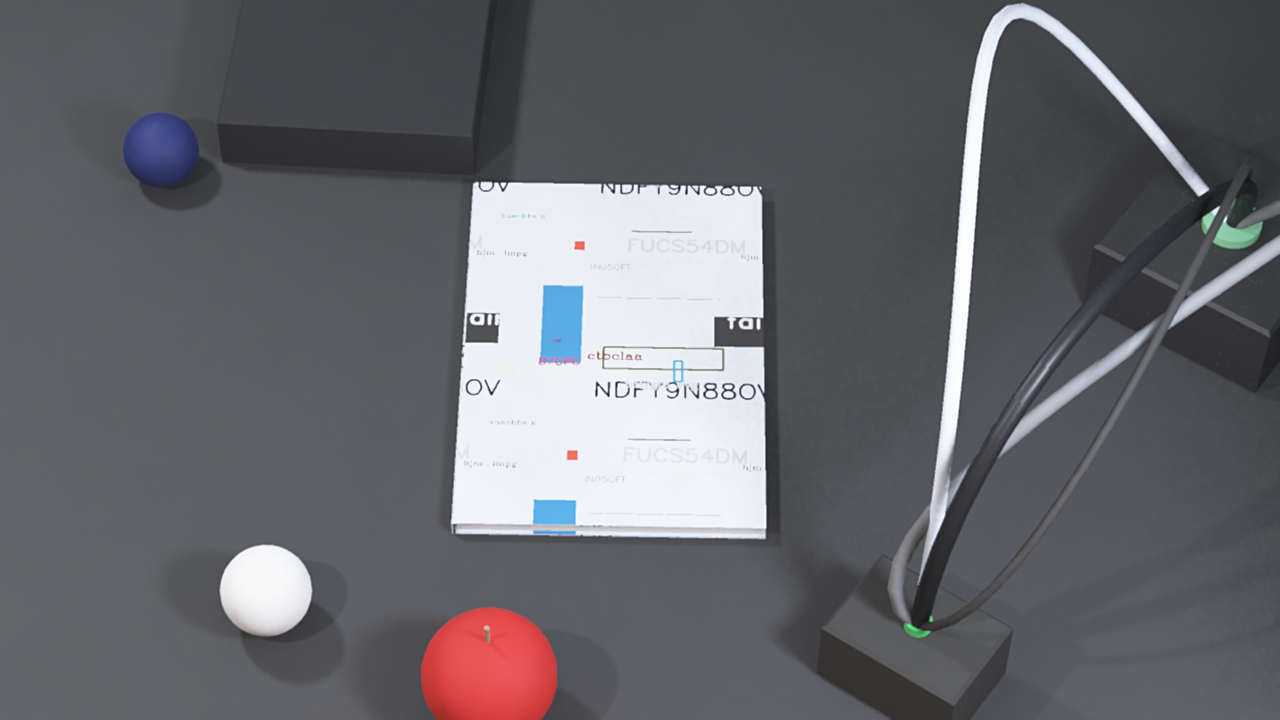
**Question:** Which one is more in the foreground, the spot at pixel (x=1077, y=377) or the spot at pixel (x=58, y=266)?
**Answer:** the spot at pixel (x=1077, y=377)

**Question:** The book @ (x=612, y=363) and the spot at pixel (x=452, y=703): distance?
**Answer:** 0.24 meters

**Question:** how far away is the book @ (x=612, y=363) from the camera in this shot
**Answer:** 1.56 meters

